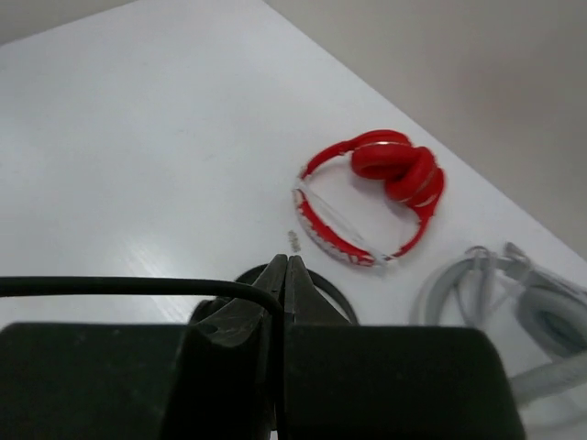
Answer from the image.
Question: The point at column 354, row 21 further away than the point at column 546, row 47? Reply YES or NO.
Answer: YES

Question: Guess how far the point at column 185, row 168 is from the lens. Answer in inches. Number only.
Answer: 19.6

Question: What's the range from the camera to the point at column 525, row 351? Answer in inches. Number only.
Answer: 17.3

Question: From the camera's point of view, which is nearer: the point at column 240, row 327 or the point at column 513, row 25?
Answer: point at column 240, row 327

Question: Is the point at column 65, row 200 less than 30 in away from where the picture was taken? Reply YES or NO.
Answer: YES

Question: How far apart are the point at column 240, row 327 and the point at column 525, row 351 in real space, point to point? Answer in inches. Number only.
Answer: 19.2

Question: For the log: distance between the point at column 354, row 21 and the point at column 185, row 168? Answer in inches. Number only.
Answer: 14.3

